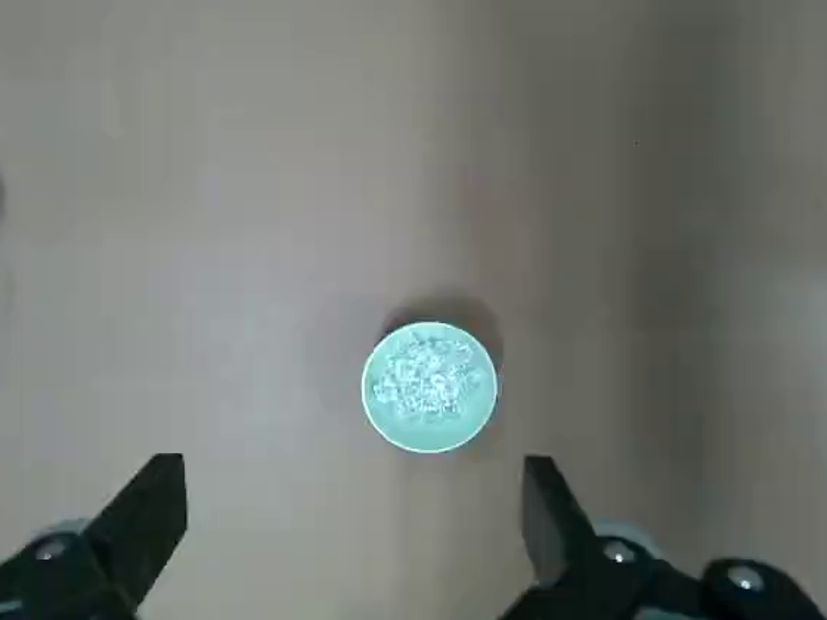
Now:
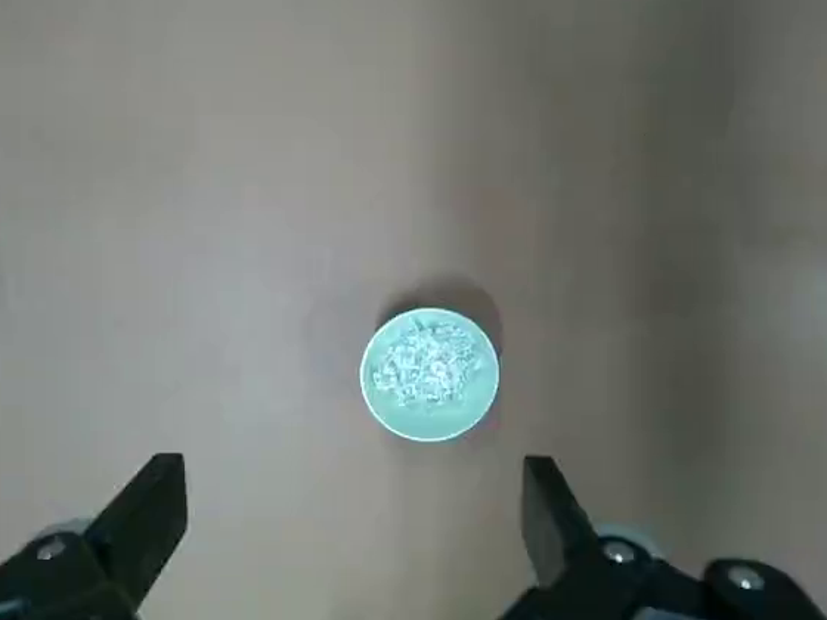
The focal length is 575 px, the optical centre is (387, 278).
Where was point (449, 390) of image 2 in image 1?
[448, 402]
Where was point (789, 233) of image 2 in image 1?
[778, 249]
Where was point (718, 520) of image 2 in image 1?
[714, 531]
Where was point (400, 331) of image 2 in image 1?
[400, 344]
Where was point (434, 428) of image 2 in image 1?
[434, 440]
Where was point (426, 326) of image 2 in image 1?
[425, 340]
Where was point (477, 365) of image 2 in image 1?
[476, 378]
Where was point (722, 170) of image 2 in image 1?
[712, 188]
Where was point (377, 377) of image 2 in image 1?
[378, 389]
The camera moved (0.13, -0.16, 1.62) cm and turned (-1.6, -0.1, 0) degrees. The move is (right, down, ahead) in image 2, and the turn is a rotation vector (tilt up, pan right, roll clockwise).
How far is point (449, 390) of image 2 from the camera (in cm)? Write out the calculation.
Match in image 1: (448, 402)
Lens distortion: small
With the camera's turn undone = (448, 402) rotated by (1.6, 0.1, 0) degrees = (449, 385)
Disparity in y = 385 - 390 = -5 px, too small to triangulate
Depth ≈ 59.0 cm
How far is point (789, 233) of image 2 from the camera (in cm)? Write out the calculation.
Match in image 1: (778, 249)
Lens distortion: small
With the camera's turn undone = (778, 249) rotated by (1.6, 0.1, 0) degrees = (780, 233)
Disparity in x = 780 - 789 = -9 px, too small to triangulate
Depth ≈ 59.0 cm
